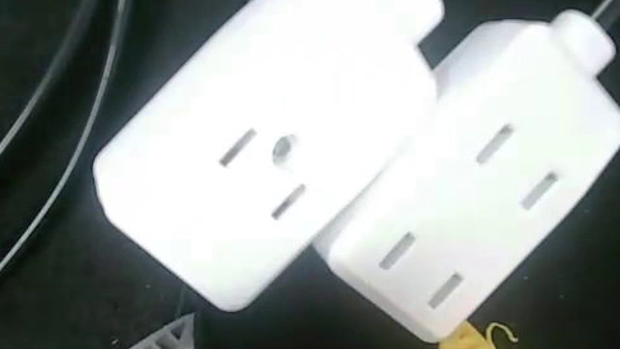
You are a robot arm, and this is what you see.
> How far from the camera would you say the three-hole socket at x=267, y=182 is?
88mm.
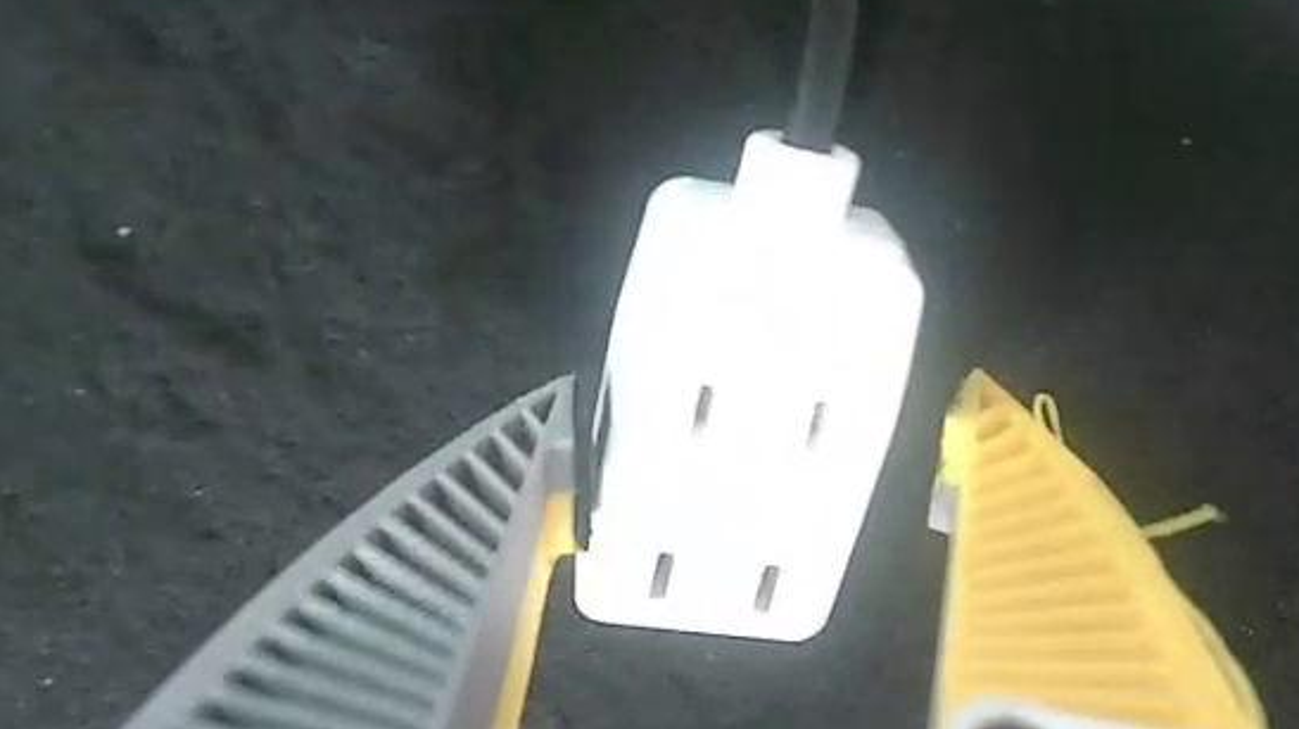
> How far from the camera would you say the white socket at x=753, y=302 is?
109mm.
